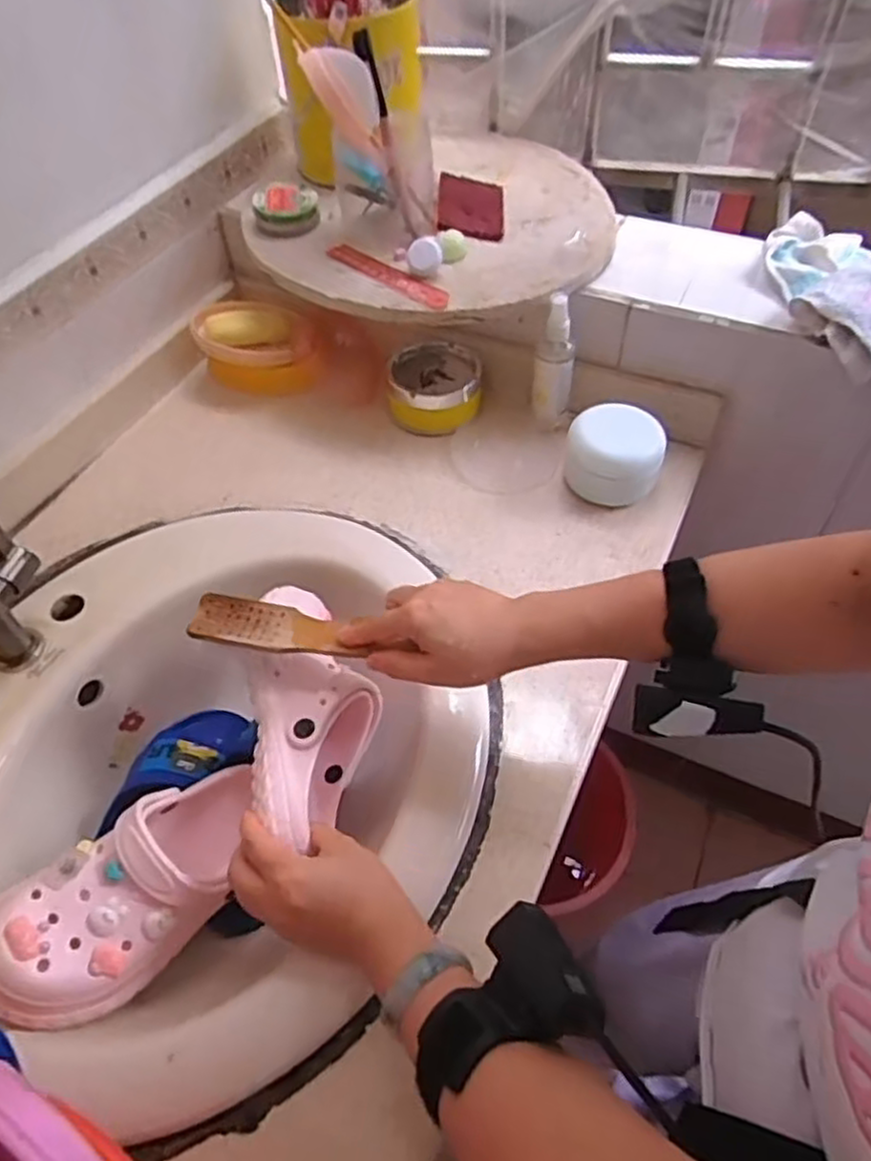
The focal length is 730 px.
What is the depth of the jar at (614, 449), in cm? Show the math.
Opposite edges: (614, 402), (614, 509)
True size ≈ 10.4 cm
Size in pixels = 509 - 402 = 107 px
Depth = focal length · true size / size in pixels = 730 · 10.4 / 107 = 71.0 cm
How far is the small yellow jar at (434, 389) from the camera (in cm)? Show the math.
Opposite edges: (434, 341), (434, 437)
True size ≈ 10.4 cm
Size in pixels = 437 - 341 = 96 px
Depth = focal length · true size / size in pixels = 730 · 10.4 / 96 = 79.1 cm
